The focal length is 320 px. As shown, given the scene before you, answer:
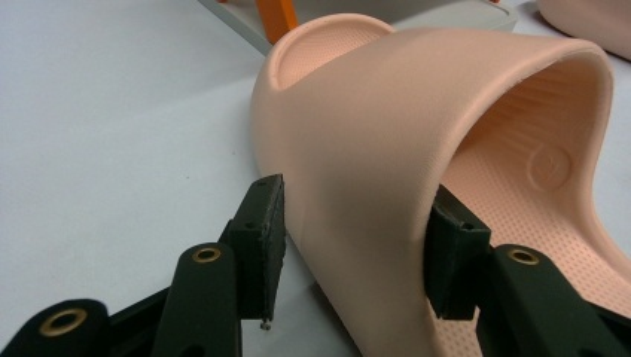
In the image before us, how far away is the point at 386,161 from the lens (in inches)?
3.02

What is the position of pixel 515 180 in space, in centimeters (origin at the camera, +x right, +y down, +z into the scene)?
(8.7, 0.1, 13.9)

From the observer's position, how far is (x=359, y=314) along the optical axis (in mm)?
90

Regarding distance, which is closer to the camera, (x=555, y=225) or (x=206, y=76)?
(x=555, y=225)

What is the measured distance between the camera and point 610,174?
182 millimetres

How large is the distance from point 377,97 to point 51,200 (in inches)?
5.78

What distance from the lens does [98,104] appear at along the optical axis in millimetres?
184

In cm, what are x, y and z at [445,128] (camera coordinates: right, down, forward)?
(2.8, -1.1, 7.0)

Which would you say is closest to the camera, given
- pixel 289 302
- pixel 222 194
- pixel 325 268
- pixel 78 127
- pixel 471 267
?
pixel 471 267

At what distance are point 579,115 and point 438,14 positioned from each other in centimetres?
22.1

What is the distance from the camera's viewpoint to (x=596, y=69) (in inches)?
3.70

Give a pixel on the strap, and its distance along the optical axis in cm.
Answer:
[372,171], 7.9 cm

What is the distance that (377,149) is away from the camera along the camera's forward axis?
7.9cm

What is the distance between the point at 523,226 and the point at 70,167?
20.8cm

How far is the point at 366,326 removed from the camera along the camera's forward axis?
3.47 inches

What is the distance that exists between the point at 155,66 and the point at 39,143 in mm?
84

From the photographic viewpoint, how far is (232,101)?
196 mm

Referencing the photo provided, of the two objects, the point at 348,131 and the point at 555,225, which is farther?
the point at 555,225
